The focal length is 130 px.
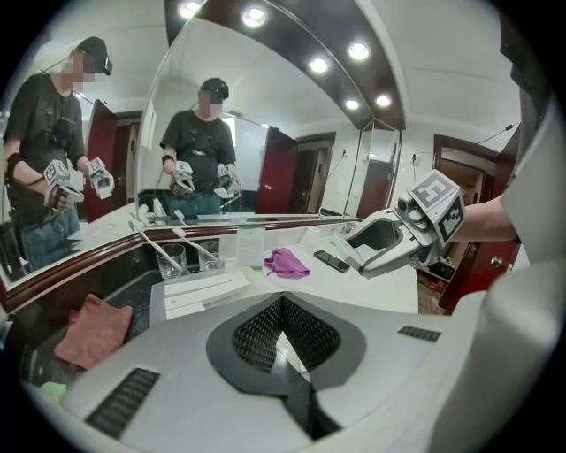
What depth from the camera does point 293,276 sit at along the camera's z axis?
43.1 cm

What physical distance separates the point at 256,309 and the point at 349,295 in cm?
42.4

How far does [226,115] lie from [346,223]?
2.14 m

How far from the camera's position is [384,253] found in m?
0.17

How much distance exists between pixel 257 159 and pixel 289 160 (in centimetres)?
63.6

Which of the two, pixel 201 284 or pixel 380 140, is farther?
pixel 380 140

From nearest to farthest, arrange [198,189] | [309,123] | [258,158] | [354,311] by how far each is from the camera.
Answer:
[354,311]
[198,189]
[309,123]
[258,158]

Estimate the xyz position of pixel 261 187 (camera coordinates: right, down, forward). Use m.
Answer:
(-0.242, -0.511, 1.822)

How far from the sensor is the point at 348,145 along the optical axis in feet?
4.69

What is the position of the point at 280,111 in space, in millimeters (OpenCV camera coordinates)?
(31, -1579, 1560)

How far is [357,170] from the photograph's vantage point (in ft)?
4.55

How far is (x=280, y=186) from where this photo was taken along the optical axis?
6.856ft

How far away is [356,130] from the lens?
1.30m

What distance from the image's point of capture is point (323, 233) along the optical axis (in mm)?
834

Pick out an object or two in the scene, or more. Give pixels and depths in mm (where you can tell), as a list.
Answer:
- phone [332,261]: 563 mm
- tray [157,299]
- purple cloth [287,263]: 459 mm

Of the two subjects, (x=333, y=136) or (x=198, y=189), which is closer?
(x=198, y=189)

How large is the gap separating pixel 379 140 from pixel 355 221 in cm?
98.6

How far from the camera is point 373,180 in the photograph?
4.088 feet
